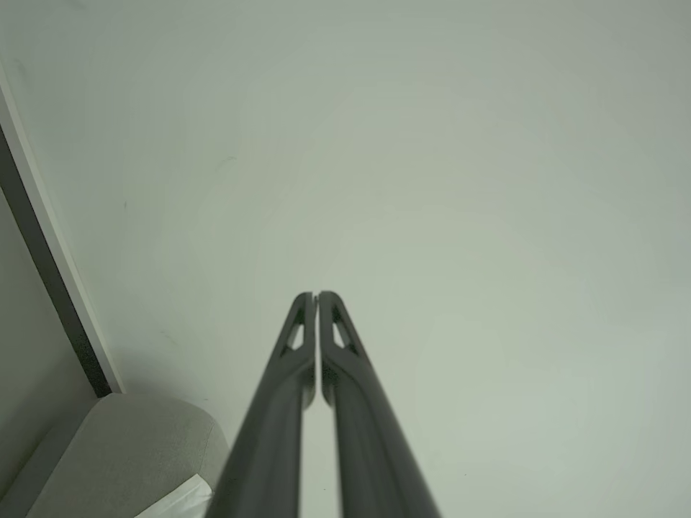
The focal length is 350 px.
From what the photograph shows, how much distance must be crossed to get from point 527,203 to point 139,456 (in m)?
0.752

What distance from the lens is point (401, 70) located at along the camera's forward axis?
1.656 feet

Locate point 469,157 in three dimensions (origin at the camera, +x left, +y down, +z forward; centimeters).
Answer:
(-18.7, -15.5, 57.0)

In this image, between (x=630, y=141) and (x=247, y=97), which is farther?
(x=630, y=141)

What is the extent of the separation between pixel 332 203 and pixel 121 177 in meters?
0.342

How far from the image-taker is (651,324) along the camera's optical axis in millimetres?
753

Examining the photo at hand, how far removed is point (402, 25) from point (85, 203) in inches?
21.74

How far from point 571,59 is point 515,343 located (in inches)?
19.96

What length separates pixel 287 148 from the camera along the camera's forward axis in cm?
53.8

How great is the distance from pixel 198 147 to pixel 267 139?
4.20 inches

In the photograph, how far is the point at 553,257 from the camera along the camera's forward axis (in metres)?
0.663

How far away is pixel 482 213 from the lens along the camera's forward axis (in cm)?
61.5

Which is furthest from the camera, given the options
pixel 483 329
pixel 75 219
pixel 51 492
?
pixel 483 329

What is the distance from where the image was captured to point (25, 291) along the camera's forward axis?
555 mm

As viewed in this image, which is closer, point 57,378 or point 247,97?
point 247,97

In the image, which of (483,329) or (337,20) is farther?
(483,329)

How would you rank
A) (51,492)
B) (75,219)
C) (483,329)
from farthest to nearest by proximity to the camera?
(483,329), (75,219), (51,492)

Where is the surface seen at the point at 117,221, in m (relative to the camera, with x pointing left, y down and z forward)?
(0.390, -0.065, 0.566)

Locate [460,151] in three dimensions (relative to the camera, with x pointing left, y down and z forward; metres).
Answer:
(-0.171, -0.163, 0.564)

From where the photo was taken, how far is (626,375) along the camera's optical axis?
2.703 feet

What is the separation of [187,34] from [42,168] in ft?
1.046

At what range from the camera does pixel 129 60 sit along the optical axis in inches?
18.02

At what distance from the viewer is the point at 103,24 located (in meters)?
0.434
